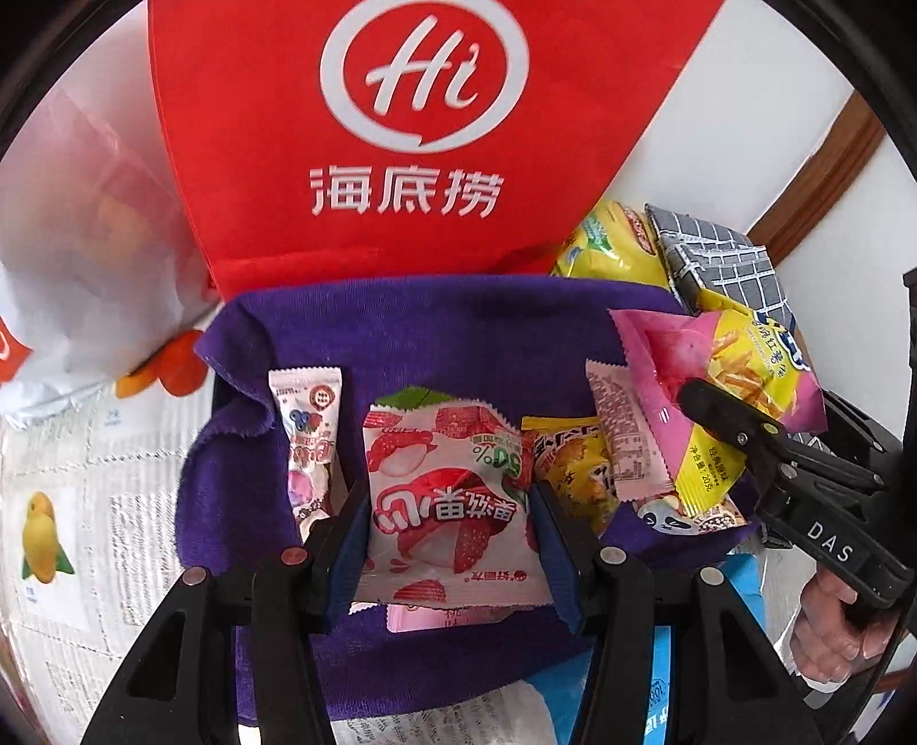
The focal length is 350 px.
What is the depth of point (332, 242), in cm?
16.8
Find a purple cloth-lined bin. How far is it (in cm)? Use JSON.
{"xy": [510, 342], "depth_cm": 22.2}
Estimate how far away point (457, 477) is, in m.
0.105
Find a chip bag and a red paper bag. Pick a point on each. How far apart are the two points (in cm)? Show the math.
Chip bag: pixel (450, 471), depth ≈ 10.6 cm
Red paper bag: pixel (339, 138), depth ≈ 11.4 cm
Difference across the image ≈ 14.2 cm
Depth difference = 11.4 − 10.6 = 0.8 cm
Total distance = √(difference across the image² + depth difference²) = √(14.2² + 0.8²) = 14.2 cm
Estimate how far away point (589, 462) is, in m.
0.149
